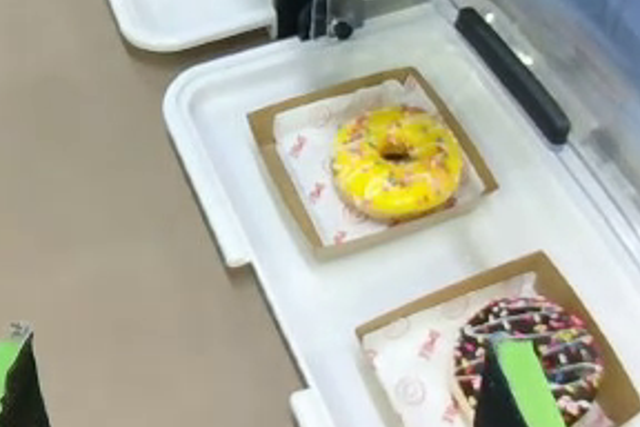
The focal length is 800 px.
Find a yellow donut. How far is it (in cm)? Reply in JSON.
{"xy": [398, 161], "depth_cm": 55.4}
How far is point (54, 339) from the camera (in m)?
0.52
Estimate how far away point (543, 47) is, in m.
0.39
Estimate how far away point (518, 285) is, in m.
0.49
